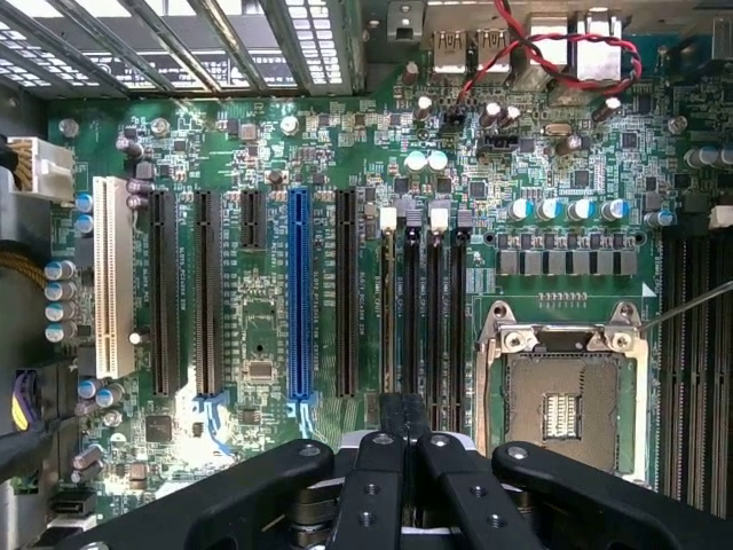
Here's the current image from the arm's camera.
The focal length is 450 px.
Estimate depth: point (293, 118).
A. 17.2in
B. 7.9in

B

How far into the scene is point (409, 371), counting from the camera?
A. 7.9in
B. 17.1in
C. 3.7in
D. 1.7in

A

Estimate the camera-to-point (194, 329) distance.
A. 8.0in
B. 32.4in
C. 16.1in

A

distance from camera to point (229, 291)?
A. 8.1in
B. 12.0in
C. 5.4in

A

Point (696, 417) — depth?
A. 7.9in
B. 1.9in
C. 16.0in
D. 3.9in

A

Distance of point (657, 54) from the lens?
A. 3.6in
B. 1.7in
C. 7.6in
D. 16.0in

C

